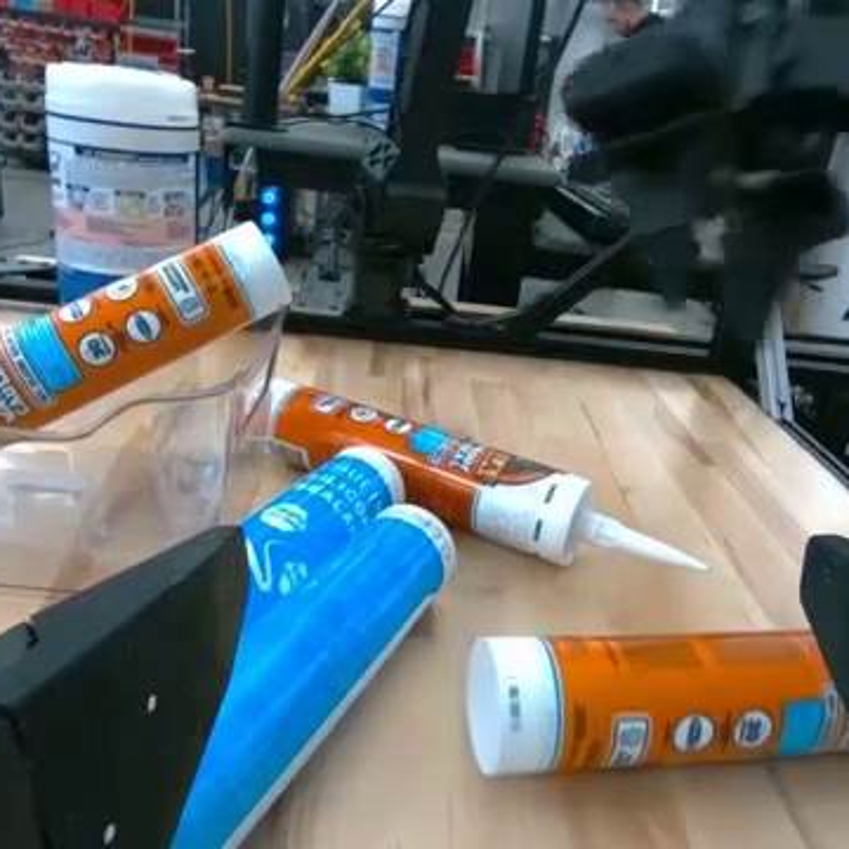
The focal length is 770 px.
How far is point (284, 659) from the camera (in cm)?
26.5
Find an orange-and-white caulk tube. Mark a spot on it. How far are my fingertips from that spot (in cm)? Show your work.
Where the fingertips would meet: pixel (537, 566), depth ≈ 11.0 cm
Orange-and-white caulk tube: pixel (498, 496), depth ≈ 40.3 cm
Forward = object depth - fingertip depth = 40.3 - 11.0 = 29.3 cm
Right of the fingertips ≈ 0.7 cm
Down from the fingertips ≈ 1.5 cm
Total distance = √(forward² + right² + down²) = √(29.3² + 0.7² + 1.5²) = 29.3 cm
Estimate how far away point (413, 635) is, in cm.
34.6
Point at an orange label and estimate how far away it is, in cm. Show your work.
Pixel: (720, 696)
Edge pixels: (699, 636), (707, 761)
Span in pixels = √((707 - 699)² + (761 - 636)²) = 125 px
Real span ≈ 4.5 cm
Distance from the camera = focal length × real span / span in pixels = 770 × 4.5 / 125 = 27.7 cm
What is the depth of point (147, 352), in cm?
36.0
